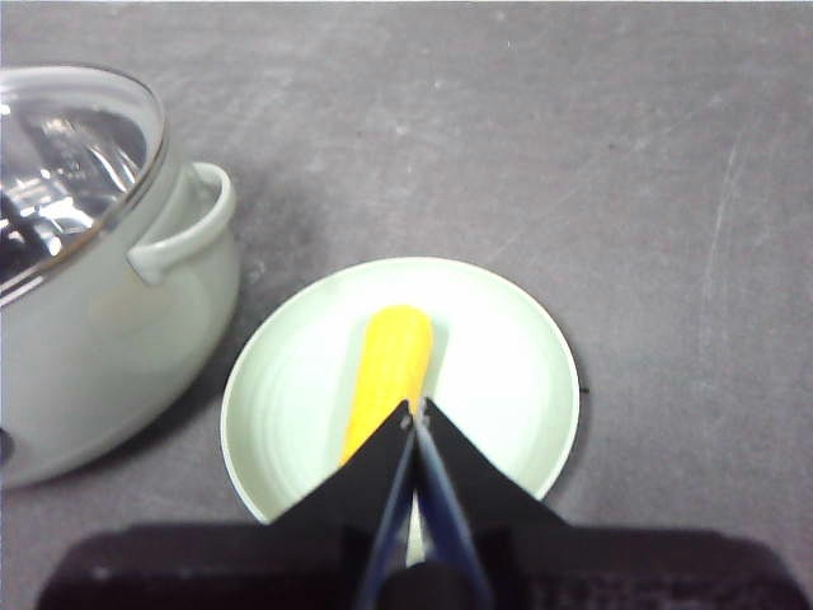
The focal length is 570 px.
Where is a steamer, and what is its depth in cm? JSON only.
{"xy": [103, 331], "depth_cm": 27.9}
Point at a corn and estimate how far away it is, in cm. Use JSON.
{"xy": [388, 369], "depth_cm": 31.6}
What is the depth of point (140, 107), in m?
0.35
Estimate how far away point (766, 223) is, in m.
0.41
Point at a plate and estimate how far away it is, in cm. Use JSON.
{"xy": [521, 369], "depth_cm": 34.7}
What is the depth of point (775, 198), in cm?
42.9
